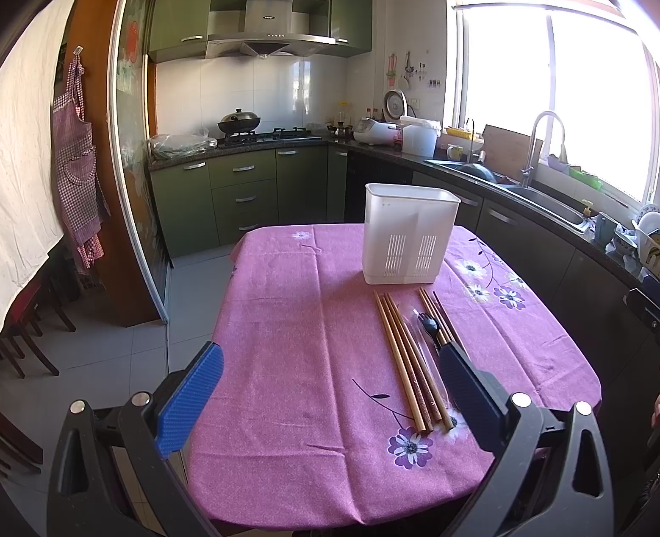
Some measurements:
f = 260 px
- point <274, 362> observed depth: 30 centimetres
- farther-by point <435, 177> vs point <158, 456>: 99 centimetres
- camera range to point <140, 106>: 110 centimetres
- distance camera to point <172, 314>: 133 centimetres
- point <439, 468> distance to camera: 19 centimetres
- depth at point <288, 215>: 197 centimetres
